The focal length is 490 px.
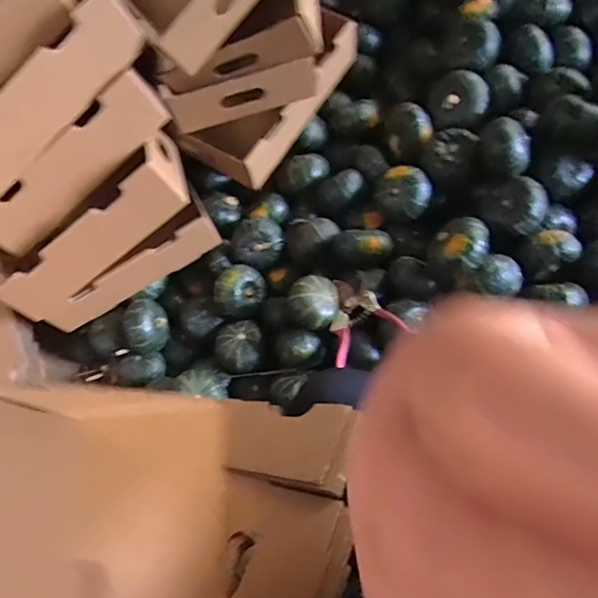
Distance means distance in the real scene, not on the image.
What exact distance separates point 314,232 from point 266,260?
112 millimetres

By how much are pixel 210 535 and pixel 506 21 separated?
1.07 m

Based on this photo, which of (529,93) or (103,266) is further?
(529,93)

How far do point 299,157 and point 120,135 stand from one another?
35.2 centimetres

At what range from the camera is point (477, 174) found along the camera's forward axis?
886mm

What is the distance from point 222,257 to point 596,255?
62.7 cm

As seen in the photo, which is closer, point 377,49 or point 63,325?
point 63,325

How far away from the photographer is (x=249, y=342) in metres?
0.88

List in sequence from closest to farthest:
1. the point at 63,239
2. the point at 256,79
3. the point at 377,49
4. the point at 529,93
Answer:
1. the point at 63,239
2. the point at 256,79
3. the point at 529,93
4. the point at 377,49

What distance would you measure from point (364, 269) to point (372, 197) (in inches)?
5.66

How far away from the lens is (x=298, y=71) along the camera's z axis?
843mm

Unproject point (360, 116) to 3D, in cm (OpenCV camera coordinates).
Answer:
(11.5, -34.5, 97.8)

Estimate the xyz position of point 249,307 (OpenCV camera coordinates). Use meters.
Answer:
(-0.094, 0.018, 0.917)

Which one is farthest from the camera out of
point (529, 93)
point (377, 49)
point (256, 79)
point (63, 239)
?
point (377, 49)

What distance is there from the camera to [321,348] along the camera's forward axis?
86.9 centimetres

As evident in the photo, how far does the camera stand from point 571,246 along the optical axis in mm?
786

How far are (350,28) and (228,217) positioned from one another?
413mm

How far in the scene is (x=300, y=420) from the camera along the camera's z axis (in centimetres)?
48.5

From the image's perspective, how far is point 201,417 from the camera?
0.24 m

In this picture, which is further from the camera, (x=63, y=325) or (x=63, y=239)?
(x=63, y=325)

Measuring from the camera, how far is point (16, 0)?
0.69m

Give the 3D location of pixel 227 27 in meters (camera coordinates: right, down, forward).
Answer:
(-0.108, -0.401, 0.761)

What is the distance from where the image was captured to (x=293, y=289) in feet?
2.79
